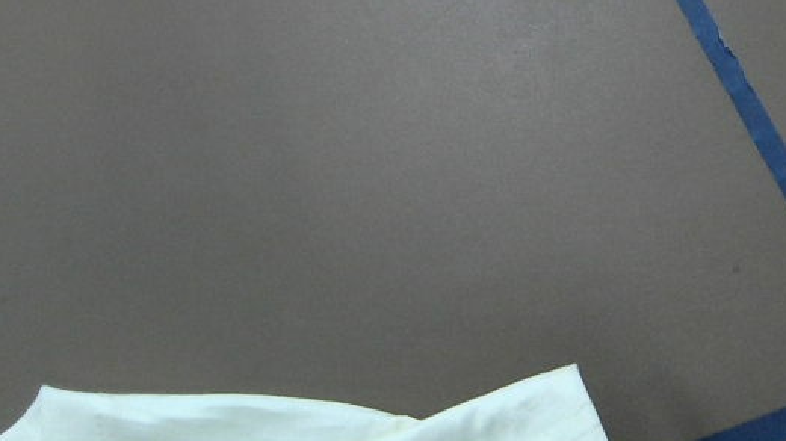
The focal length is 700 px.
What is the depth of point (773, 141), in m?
0.267
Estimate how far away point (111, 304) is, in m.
0.280
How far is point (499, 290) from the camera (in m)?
0.262
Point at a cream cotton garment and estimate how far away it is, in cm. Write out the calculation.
Pixel: (534, 429)
Edges: (15, 423), (599, 423)
Apparent size = 599 - 15 = 584 px
Real size ≈ 21.6 cm
Depth = focal length · real size / apparent size = 700 · 21.6 / 584 = 25.9 cm
